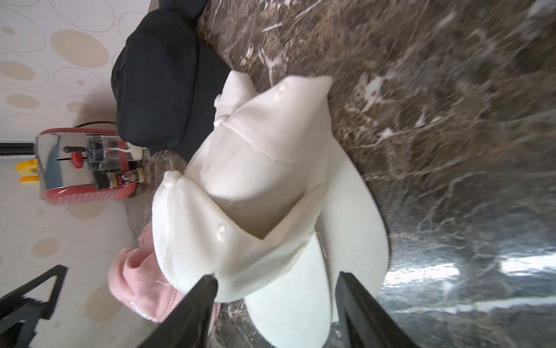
Euclidean distance to the brim located at (288, 301) from fingertips: 16 centimetres
